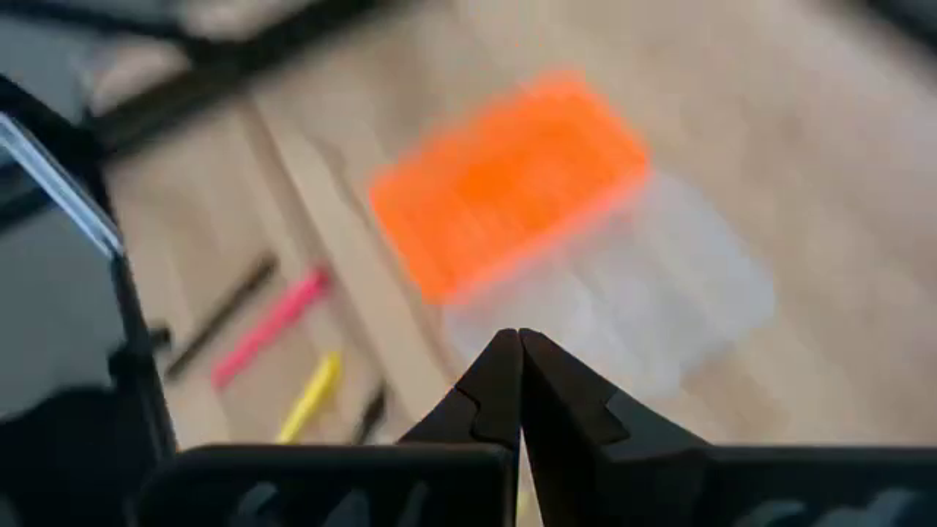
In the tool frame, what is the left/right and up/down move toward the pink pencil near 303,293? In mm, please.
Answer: left 155, then down 110
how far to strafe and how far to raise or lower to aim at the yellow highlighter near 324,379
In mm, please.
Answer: left 127, then down 160
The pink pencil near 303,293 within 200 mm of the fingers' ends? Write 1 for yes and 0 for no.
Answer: 0
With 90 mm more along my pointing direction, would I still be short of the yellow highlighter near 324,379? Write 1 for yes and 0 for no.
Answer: 1
